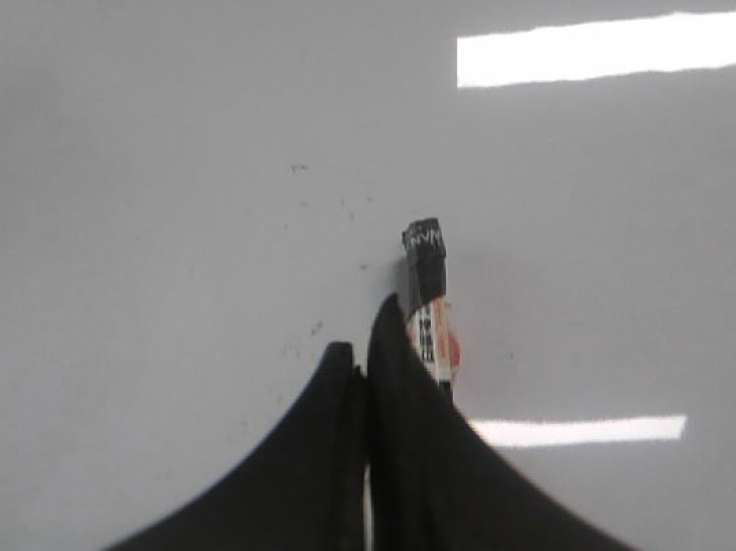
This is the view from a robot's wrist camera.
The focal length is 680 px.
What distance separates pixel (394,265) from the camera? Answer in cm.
Close to 36.9 centimetres.
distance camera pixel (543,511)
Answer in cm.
Maybe 7.2 centimetres.
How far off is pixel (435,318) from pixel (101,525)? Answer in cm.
Around 19.1 centimetres, point to point.
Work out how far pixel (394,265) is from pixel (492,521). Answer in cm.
That's roughly 30.1 centimetres.
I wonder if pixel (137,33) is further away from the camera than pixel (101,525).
Yes.
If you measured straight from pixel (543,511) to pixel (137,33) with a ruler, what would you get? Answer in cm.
~41.5 centimetres
